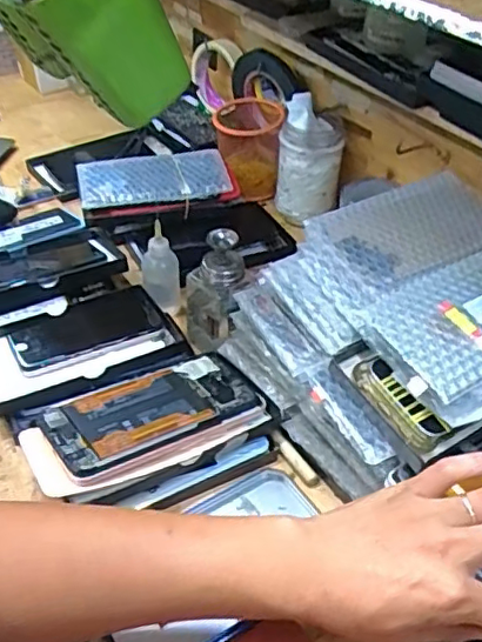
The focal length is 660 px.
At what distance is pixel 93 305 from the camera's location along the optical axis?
0.64 metres

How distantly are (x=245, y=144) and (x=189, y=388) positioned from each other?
451mm

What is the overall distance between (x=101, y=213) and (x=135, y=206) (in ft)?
0.13

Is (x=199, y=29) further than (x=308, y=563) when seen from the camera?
Yes

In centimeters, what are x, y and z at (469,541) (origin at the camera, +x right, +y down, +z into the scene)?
(13.1, 12.6, 37.0)

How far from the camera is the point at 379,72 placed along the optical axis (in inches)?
24.16

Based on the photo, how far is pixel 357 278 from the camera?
1.568ft

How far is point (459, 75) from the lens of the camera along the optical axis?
539mm

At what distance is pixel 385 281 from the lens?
1.559ft

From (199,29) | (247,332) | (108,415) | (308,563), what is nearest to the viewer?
(308,563)

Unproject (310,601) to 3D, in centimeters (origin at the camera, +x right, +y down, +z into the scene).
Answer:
(3.9, 15.8, 36.4)

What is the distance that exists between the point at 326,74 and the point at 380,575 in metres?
0.57

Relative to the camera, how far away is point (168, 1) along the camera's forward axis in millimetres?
899

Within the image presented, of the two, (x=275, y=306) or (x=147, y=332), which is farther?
(x=147, y=332)

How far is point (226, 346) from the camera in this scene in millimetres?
589

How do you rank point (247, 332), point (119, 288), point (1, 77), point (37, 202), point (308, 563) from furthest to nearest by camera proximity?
point (1, 77), point (37, 202), point (119, 288), point (247, 332), point (308, 563)

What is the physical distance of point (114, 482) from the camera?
1.544 feet

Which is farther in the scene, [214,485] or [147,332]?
[147,332]

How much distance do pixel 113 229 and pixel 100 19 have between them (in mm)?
386

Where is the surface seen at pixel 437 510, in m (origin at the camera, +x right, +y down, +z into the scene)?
(0.117, 0.113, 0.386)

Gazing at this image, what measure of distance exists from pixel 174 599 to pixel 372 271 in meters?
0.26

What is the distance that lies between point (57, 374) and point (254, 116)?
45.4cm

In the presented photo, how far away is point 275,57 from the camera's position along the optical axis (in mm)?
802
